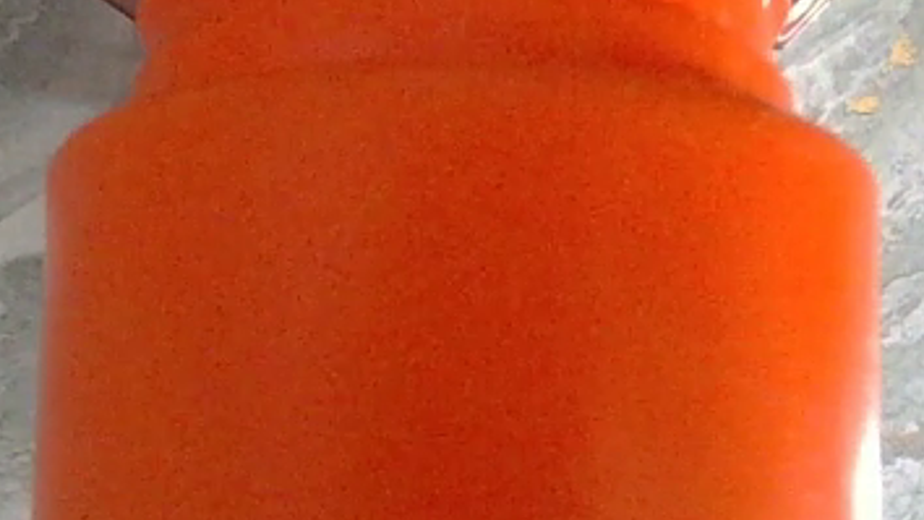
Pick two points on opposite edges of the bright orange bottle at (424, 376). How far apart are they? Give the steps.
True span ~ 5.4 cm
Endpoints: (45, 376), (878, 376)
Span in pixels = 878 - 45 = 833 px
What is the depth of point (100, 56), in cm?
10.9
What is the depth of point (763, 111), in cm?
6.2
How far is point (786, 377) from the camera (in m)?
0.061
